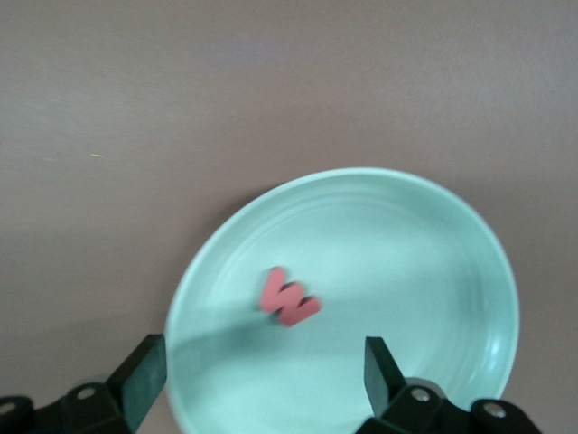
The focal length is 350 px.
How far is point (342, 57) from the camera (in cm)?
19.2
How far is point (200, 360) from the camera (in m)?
0.190
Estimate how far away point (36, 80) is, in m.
0.175
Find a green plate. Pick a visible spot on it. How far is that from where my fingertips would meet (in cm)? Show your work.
Where the fingertips would meet: pixel (268, 345), depth ≈ 16.4 cm
Green plate: pixel (402, 264), depth ≈ 20.6 cm
Ahead = object depth − fingertip depth = 20.6 − 16.4 = 4.2 cm
Right of the fingertips ≈ 7.6 cm
Down from the fingertips ≈ -3.3 cm
Total distance = √(ahead² + right² + down²) = √(4.2² + 7.6² + (-3.3)²) = 9.3 cm
